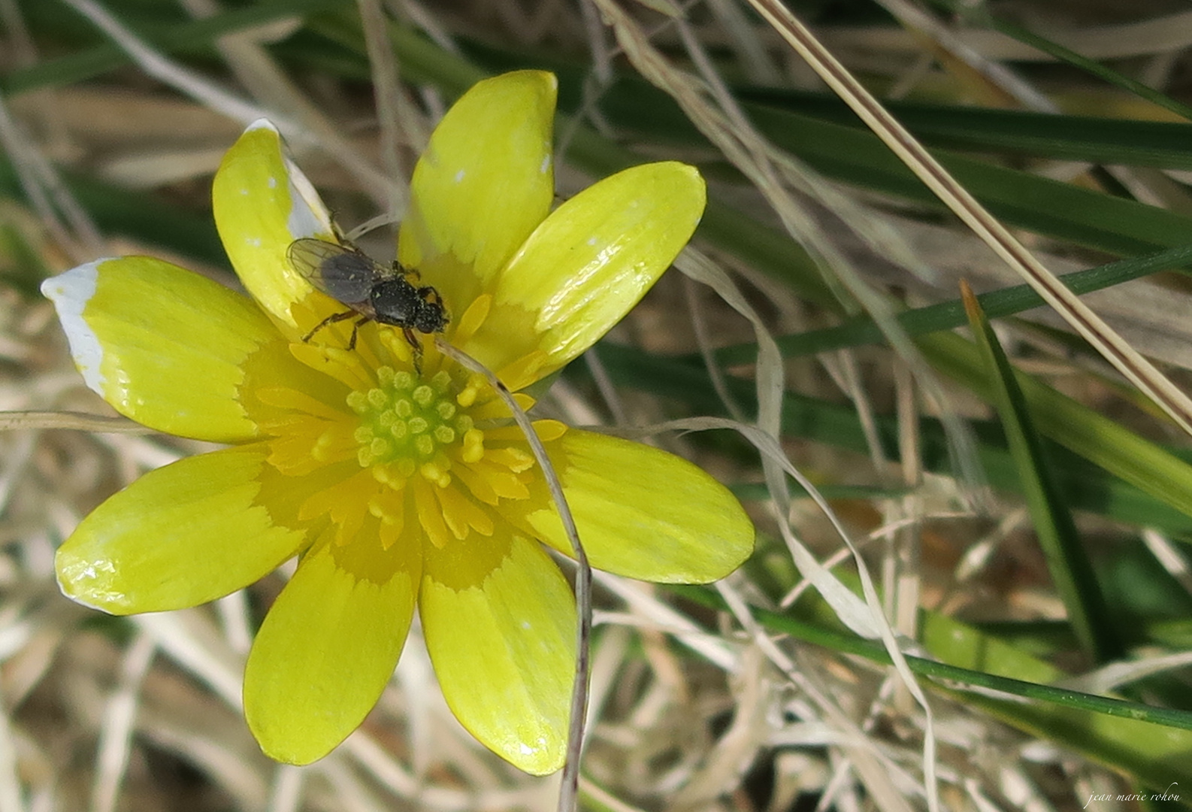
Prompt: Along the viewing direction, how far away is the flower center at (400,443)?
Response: Approximately 5.4 centimeters.

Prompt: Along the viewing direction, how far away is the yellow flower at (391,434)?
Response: Approximately 5.4 centimeters.

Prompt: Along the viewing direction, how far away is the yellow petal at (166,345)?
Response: Approximately 5.1 centimeters.

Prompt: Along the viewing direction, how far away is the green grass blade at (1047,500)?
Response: Approximately 5.5 centimeters.

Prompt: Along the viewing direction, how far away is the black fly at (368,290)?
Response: Approximately 5.3 centimeters.

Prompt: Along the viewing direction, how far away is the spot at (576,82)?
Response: Approximately 6.6 centimeters.

